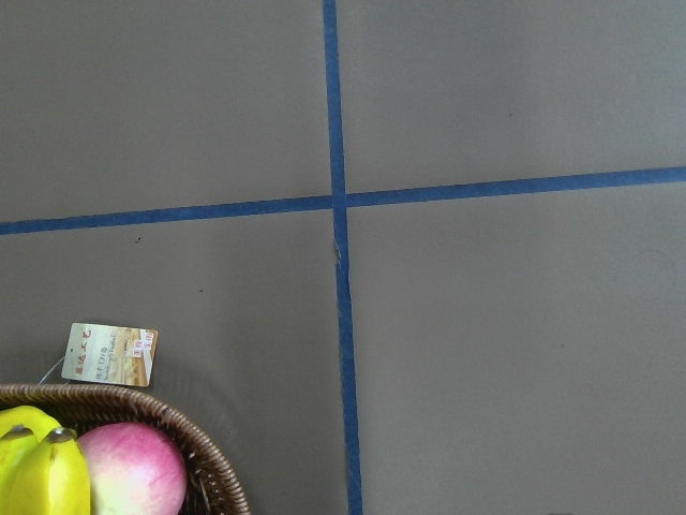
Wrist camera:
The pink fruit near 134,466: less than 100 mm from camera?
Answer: Nope.
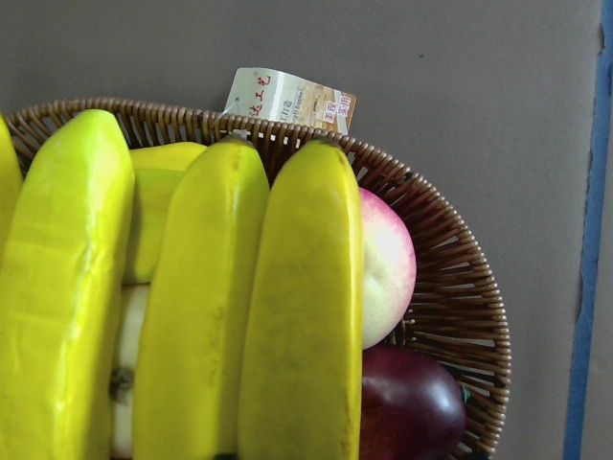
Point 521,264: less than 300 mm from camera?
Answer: Yep.
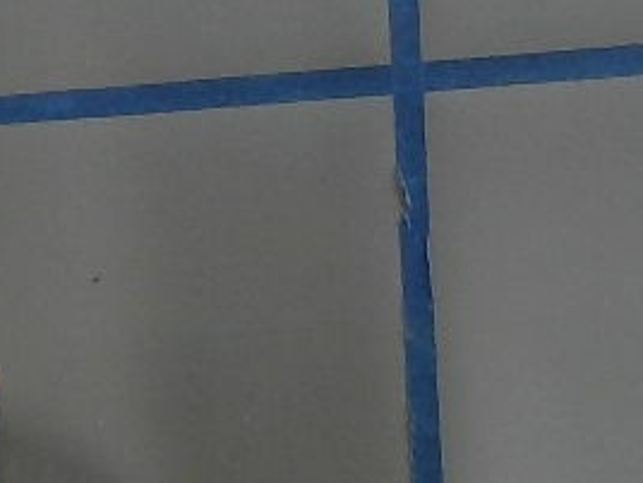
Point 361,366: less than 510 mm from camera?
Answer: Yep.
